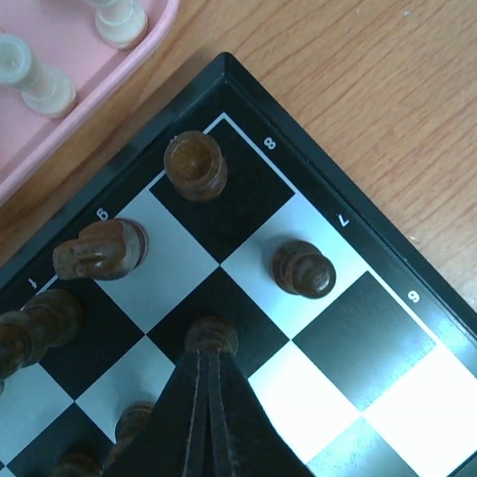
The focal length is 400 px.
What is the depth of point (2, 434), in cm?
12.7
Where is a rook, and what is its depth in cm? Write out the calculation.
Position in the image: (195, 167)
Edges: (170, 179), (221, 154)
Size in pixels = √((221 − 170)² + (179 − 154)²) = 57 px
Real size ≈ 1.3 cm
Depth = focal length × real size / size in pixels = 400 × 1.3 / 57 = 9.1 cm
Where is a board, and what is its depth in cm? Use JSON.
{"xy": [416, 395], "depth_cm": 12.1}
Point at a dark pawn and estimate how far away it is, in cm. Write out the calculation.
Position in the image: (211, 335)
Edges: (187, 332), (236, 336)
Size in pixels = √((236 − 187)² + (336 − 332)²) = 49 px
Real size ≈ 1.5 cm
Depth = focal length × real size / size in pixels = 400 × 1.5 / 49 = 12.2 cm
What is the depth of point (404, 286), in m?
0.12
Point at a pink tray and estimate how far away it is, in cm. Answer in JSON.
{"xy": [26, 133], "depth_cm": 13.8}
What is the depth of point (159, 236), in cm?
12.3
